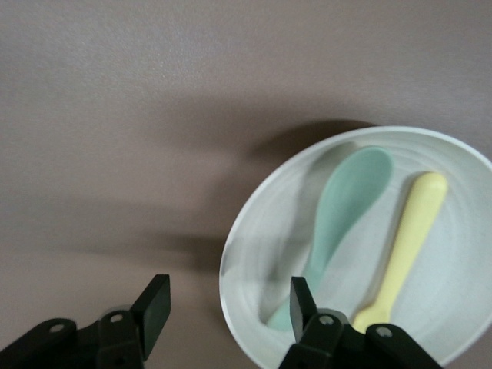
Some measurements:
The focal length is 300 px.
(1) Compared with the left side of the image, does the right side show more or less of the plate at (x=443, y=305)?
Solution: more
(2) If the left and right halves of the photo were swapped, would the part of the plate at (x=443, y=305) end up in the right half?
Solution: no
